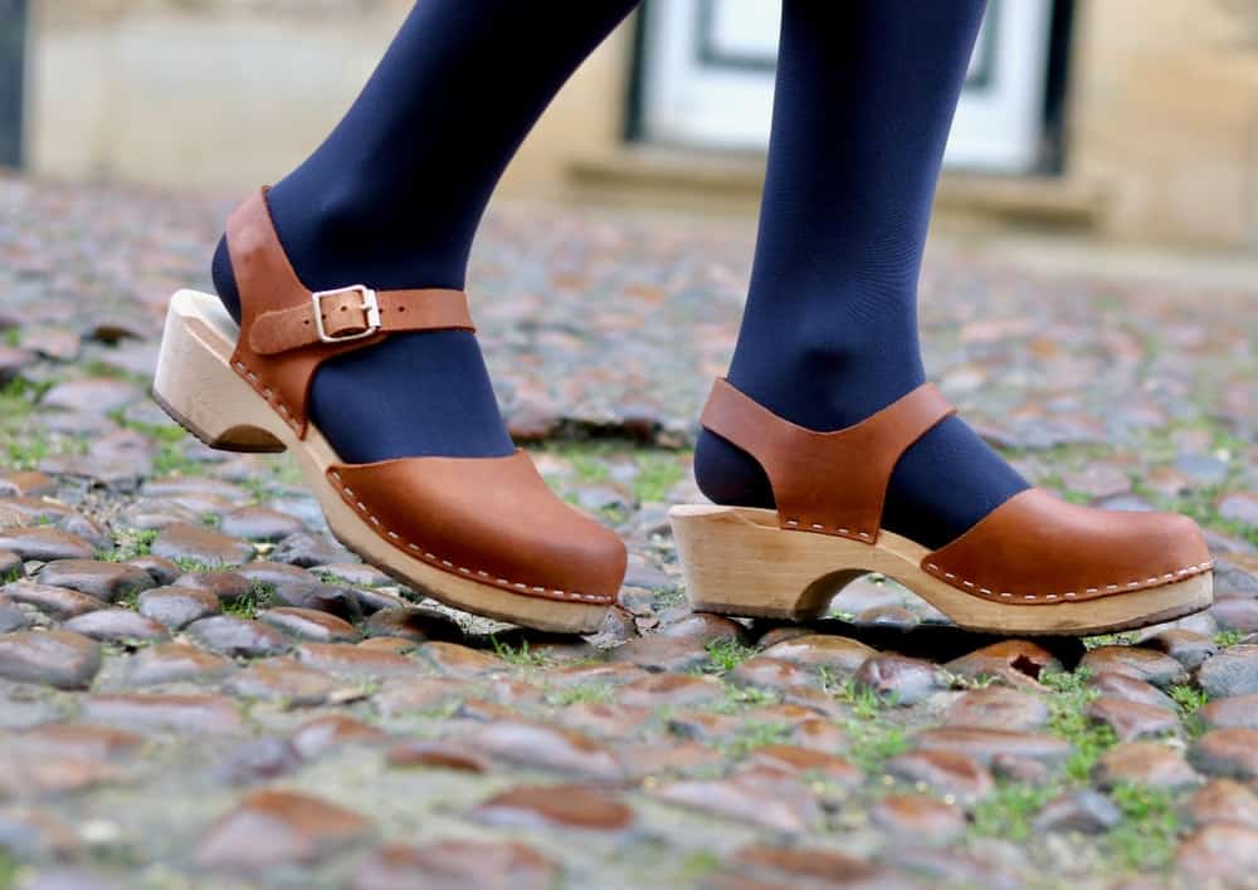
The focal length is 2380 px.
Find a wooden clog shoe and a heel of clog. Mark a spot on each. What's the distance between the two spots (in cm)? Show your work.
Wooden clog shoe: pixel (956, 576), depth ≈ 112.0 cm
Heel of clog: pixel (759, 565), depth ≈ 113.3 cm
Gap across the image ≈ 9.2 cm
Depth gap = 113.3 - 112.0 = 1.3 cm
Straight-line distance = sqrt(gap across the image^2 + depth gap^2) = sqrt(9.2^2 + 1.3^2) = 9.3 cm
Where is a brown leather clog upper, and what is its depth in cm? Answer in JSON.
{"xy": [981, 553], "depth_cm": 111.5}
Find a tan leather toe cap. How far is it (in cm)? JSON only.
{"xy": [487, 524], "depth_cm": 106.1}
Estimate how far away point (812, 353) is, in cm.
111.7
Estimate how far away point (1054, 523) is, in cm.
111.6
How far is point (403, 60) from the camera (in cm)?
107.9
